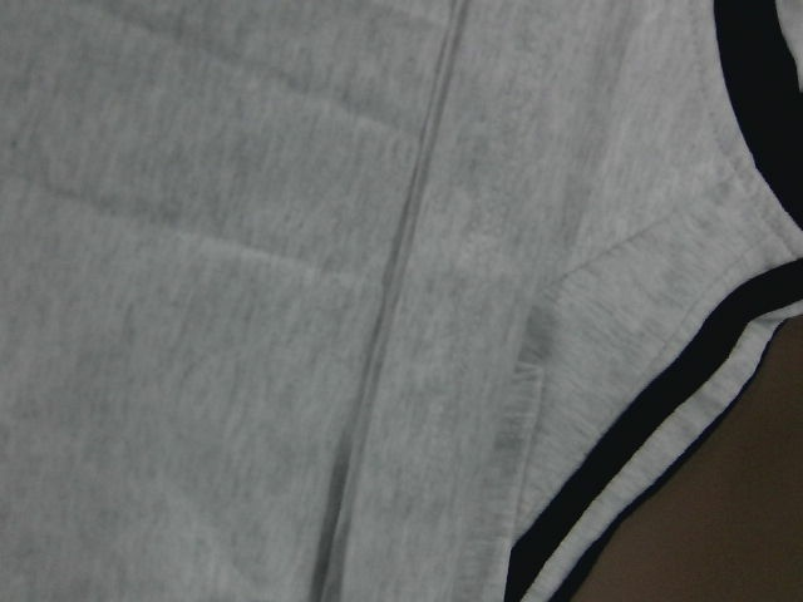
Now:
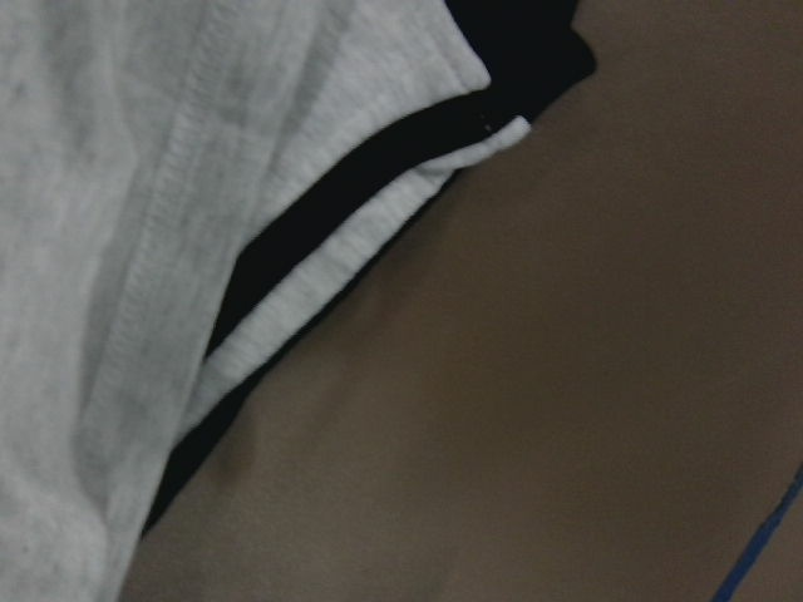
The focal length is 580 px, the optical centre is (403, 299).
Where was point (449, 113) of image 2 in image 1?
[784, 275]
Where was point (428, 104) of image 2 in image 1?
[764, 271]
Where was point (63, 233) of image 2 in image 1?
[512, 404]
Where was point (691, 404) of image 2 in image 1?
out of view
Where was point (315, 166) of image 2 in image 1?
[688, 328]
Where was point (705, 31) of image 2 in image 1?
out of view
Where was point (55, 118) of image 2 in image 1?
[515, 322]
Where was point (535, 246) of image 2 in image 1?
out of view
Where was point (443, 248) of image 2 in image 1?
[777, 379]
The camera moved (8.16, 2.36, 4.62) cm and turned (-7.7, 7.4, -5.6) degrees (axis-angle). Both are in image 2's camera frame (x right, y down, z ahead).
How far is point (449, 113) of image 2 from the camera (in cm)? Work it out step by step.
Match in image 1: (784, 275)
Lens distortion: small
With the camera's turn undone = (784, 275) rotated by (7.7, -7.4, 5.6) degrees = (692, 232)
Parallax in x = 692 - 449 = 243 px
Pixels from centre = 692 - 403 = 289 px
Depth = (focal length · move right - pixels from centre · move ahead) / parallax = (580 · 8.16 - 289 · 4.62) / 243 = (4732.8 - 1335.18) / 243 = 3397.62 / 243 = 14.0 cm
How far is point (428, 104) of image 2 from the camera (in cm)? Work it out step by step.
Match in image 1: (764, 271)
Lens distortion: small
With the camera's turn undone = (764, 271) rotated by (7.7, -7.4, 5.6) degrees = (675, 227)
Parallax in x = 675 - 428 = 247 px
Pixels from centre = 675 - 403 = 272 px
Depth = (focal length · move right - pixels from centre · move ahead) / parallax = (580 · 8.16 - 272 · 4.62) / 247 = (4732.8 - 1256.64) / 247 = 3476.16 / 247 = 14.1 cm
